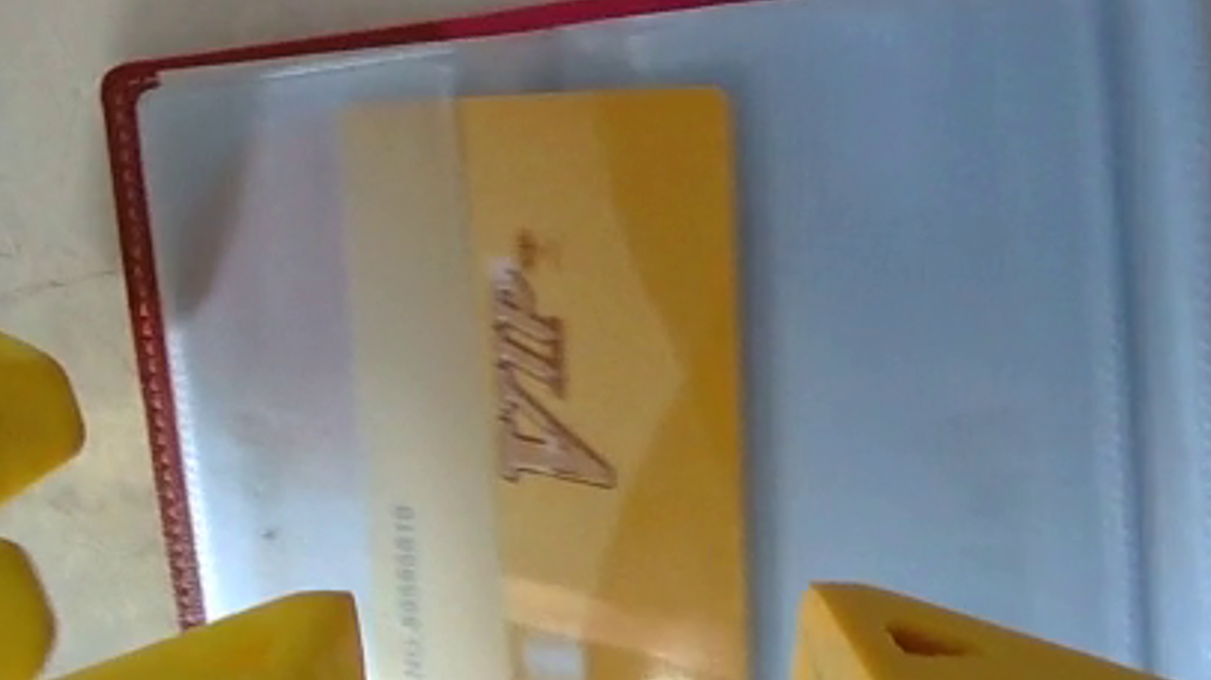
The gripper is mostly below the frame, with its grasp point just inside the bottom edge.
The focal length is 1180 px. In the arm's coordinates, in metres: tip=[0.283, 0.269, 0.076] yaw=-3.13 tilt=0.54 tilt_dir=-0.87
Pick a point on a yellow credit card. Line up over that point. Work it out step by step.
Yellow credit card: at (556, 404)
Where the gripper would land: (730, 478)
Offset right in the image ≈ -0.023 m
Offset up in the image ≈ 0.008 m
Image right, in the arm's axes = (cos(yaw), sin(yaw)) = (cos(-3.13), sin(-3.13)) = (-1.000, -0.012)
Image up, in the arm's axes = (-sin(yaw), cos(yaw)) = (0.012, -1.000)
Move = offset right × image right + offset up × image up = -0.023 × (-1.000, -0.012) + 0.008 × (0.012, -1.000) = (0.023, -0.008) m
Target = tip + move = (0.283, 0.269) + (0.023, -0.008) = (0.306, 0.261) m
Distance to move = √(0.023² + (-0.008)²) = 0.024 m
Lined up already (within 0.02 m)? 0.024 ≥ 0.02, so no
